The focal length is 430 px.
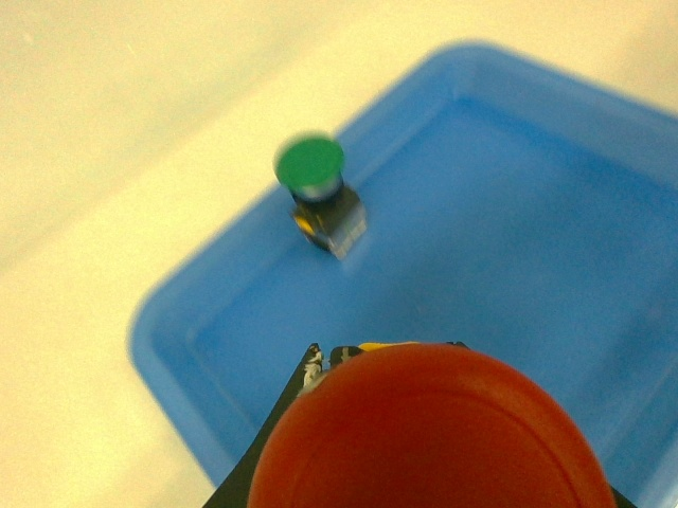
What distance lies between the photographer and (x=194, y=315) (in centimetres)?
26.4

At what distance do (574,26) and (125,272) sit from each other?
15.76 inches

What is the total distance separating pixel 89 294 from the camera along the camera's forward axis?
301 mm

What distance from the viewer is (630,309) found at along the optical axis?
0.231 metres

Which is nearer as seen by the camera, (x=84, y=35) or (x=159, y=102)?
(x=84, y=35)

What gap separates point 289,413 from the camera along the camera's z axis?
0.065 metres

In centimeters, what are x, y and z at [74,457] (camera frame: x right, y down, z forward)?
(-16.0, 11.4, 24.8)

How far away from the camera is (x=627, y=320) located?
228mm

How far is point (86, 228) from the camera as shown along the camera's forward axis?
1.090 feet

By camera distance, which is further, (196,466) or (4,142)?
(4,142)

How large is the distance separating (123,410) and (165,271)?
94 mm

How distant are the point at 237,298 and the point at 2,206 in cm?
21.8

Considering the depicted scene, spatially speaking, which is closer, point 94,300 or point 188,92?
point 94,300

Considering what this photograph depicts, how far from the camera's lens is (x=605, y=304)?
234mm

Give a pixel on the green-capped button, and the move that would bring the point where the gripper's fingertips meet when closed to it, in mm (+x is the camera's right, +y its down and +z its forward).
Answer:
(318,195), offset (-25, -60, 126)

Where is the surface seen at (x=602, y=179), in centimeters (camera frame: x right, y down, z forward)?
(16.3, -5.5, 27.3)

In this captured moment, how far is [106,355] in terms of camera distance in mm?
276
